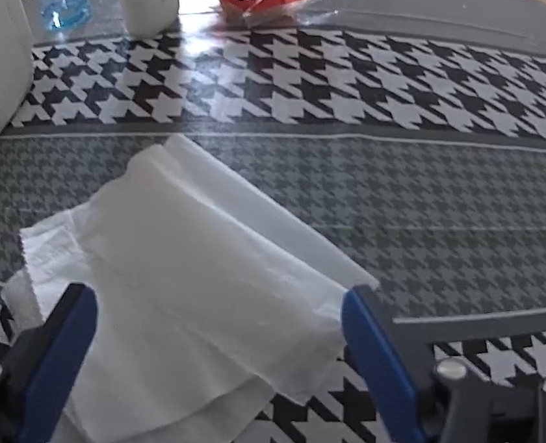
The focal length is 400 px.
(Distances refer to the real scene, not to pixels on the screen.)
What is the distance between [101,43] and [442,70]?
0.271m

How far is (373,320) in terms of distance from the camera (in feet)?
0.318

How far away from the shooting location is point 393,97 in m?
0.232

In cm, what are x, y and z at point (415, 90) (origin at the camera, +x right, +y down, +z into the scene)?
(9.5, -8.2, 23.8)

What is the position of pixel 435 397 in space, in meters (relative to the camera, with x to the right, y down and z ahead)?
(0.035, 0.037, 0.073)

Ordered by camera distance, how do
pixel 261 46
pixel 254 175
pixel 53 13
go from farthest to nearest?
pixel 53 13, pixel 261 46, pixel 254 175

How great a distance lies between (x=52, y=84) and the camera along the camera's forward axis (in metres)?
0.250

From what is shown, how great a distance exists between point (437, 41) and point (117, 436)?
33.3cm

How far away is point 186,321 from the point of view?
0.142 meters

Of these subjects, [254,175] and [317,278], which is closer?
[317,278]

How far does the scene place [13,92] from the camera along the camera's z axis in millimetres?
219

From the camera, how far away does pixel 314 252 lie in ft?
0.519

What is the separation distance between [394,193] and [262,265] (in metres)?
0.081

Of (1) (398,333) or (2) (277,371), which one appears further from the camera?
(2) (277,371)

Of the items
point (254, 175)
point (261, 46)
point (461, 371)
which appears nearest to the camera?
point (461, 371)

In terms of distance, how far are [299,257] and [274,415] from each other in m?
0.061

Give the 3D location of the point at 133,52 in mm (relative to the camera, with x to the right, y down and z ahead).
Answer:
(-105, -128, 271)

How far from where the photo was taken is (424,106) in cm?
22.8

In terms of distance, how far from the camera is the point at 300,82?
24.1 cm

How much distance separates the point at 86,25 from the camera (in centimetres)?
31.0

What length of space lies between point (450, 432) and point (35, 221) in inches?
7.61

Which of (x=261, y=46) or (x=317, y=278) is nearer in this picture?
(x=317, y=278)

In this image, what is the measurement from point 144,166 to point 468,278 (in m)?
0.153
